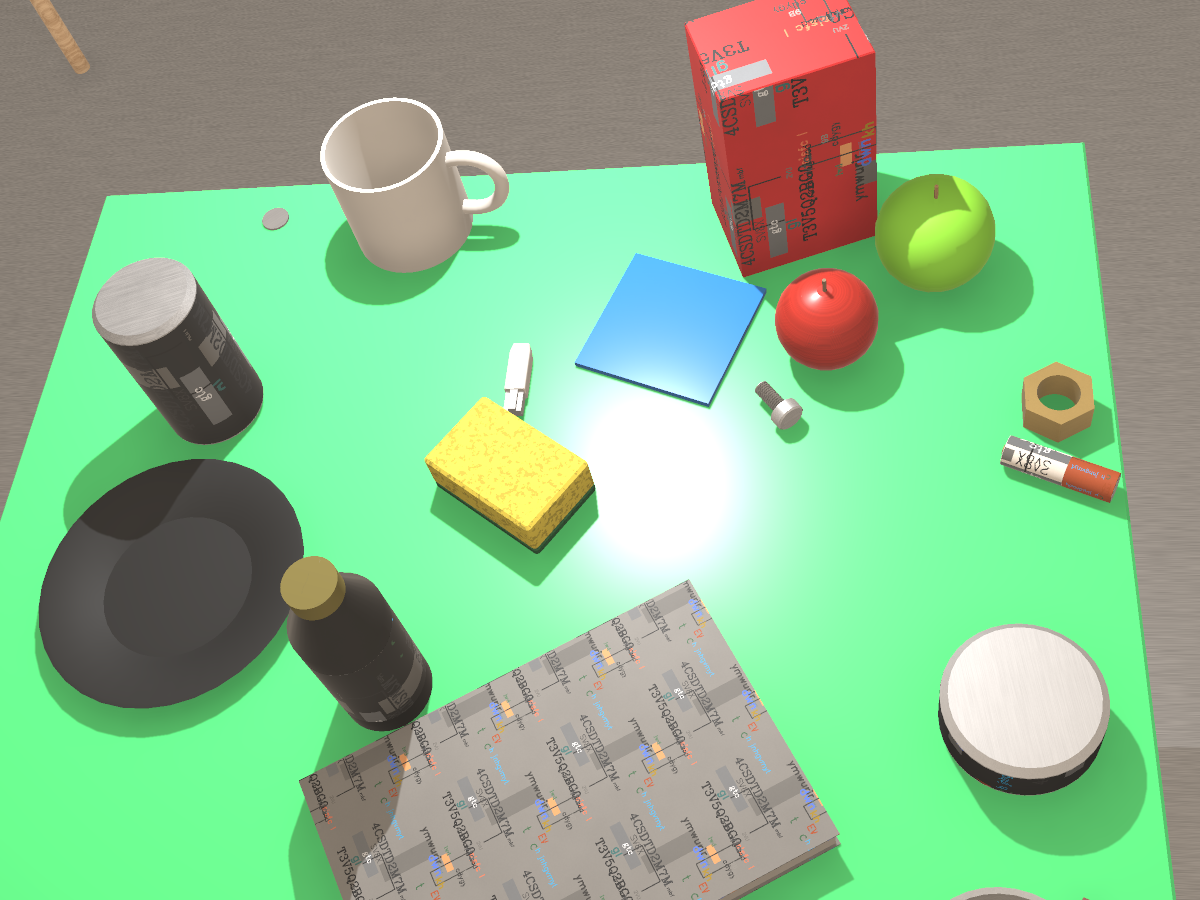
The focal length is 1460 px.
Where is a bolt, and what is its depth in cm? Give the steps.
Pixel: (779, 406)
Edges: (758, 385), (795, 422)
Size in pixels = sqrt((795 - 758)**2 + (422 - 385)**2) = 52 px
Actual size ~ 3.4 cm
Distance = focal length * actual size / size in pixels = 1460 * 3.4 / 52 = 95.5 cm
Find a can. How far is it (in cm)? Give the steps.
Pixel: (1023, 709)
Edges: (940, 688), (1105, 730)
Size in pixels = sqrt((1105 - 940)**2 + (730 - 688)**2) = 170 px
Actual size ~ 8.3 cm
Distance = focal length * actual size / size in pixels = 1460 * 8.3 / 170 = 71.3 cm
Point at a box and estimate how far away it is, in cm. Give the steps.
Pixel: (787, 127)
Edges: (703, 146), (875, 119)
Size in pixels = sqrt((875 - 703)**2 + (146 - 119)**2) = 174 px
Actual size ~ 11.0 cm
Distance = focal length * actual size / size in pixels = 1460 * 11.0 / 174 = 92.3 cm
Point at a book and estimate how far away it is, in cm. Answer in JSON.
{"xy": [581, 779], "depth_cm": 78.7}
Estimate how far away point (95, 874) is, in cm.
82.5
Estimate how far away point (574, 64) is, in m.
2.339
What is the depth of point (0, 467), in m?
2.106
